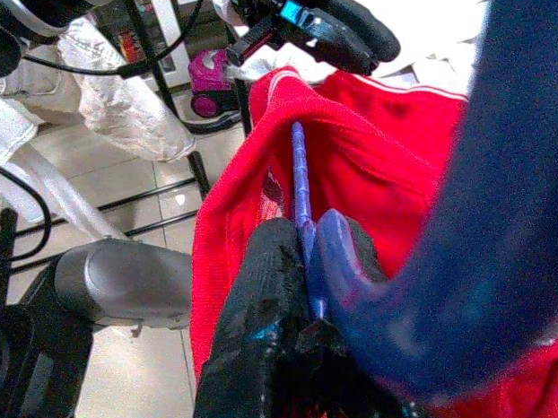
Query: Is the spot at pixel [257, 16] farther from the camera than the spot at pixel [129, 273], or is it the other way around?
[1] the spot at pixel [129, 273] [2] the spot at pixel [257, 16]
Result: [1]
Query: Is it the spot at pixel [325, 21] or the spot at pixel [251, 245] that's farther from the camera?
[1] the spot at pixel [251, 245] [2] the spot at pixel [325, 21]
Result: [2]
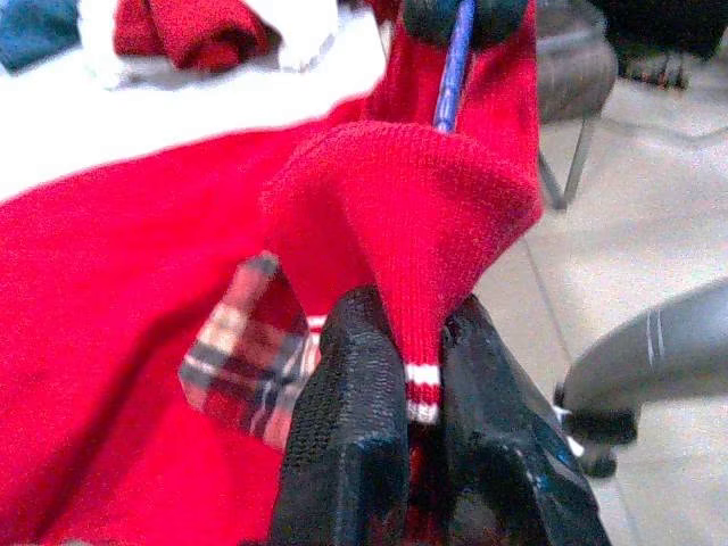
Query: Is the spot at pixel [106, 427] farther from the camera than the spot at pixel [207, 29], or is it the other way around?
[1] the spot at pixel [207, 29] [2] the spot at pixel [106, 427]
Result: [1]
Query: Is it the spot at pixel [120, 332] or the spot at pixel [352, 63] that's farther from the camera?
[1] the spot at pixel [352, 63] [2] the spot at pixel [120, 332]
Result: [1]
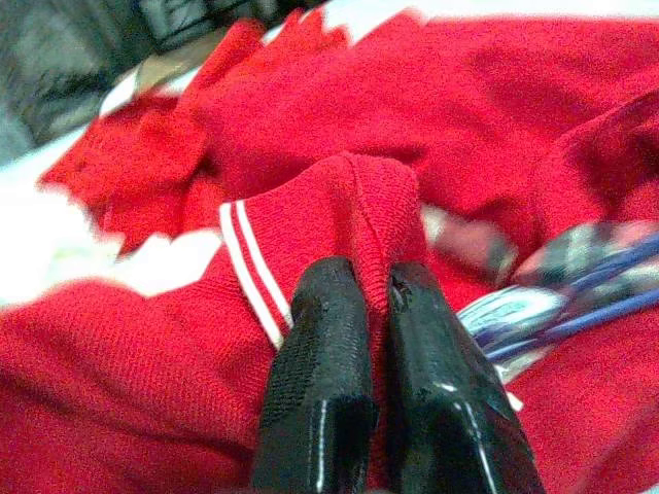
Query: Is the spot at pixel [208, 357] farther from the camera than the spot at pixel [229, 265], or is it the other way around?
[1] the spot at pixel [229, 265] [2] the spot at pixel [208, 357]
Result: [1]
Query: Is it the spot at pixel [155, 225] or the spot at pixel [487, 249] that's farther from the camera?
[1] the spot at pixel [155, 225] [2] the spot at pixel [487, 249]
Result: [1]
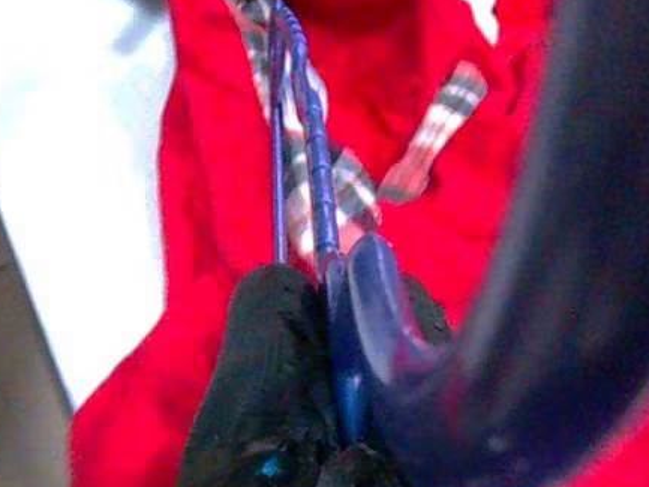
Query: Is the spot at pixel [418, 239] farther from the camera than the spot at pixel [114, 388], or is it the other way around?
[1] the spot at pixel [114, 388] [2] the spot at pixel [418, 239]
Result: [2]
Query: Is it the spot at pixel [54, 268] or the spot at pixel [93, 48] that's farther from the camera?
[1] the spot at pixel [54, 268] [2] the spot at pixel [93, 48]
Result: [2]
